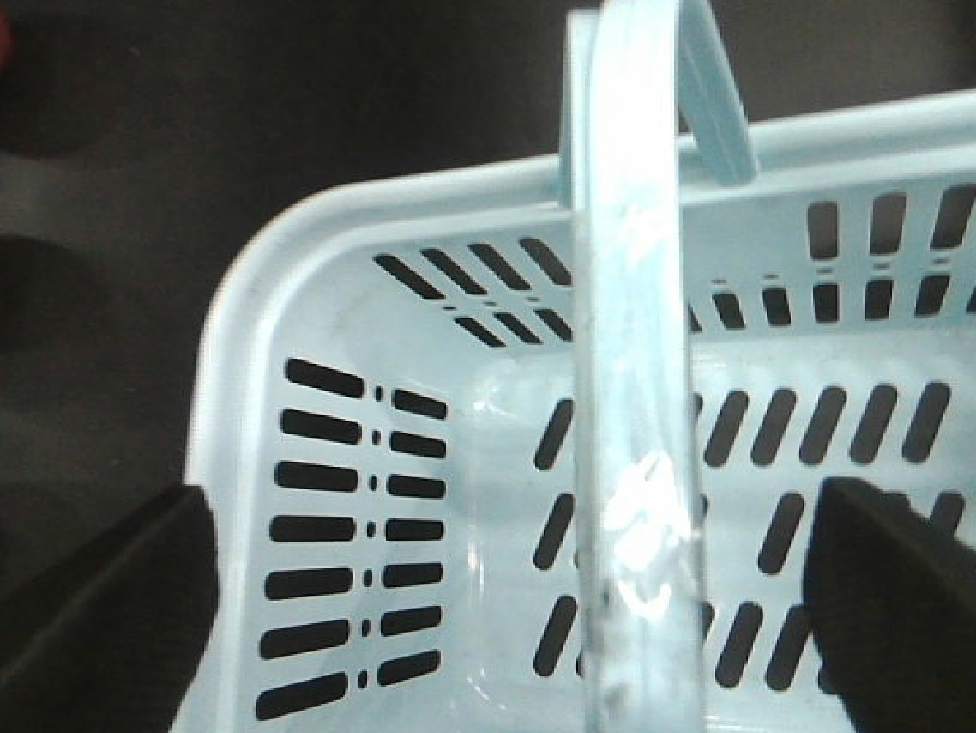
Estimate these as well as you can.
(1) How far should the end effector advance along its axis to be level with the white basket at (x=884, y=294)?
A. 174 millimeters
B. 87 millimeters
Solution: A
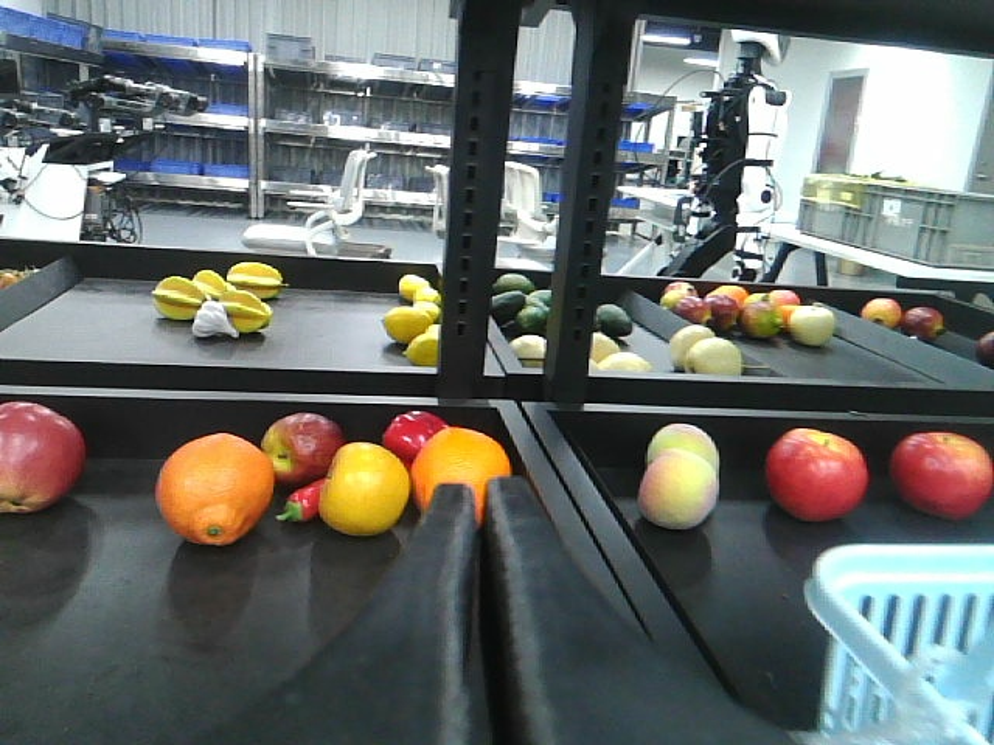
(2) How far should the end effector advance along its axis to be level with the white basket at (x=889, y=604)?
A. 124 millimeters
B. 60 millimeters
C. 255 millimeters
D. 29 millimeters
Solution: C
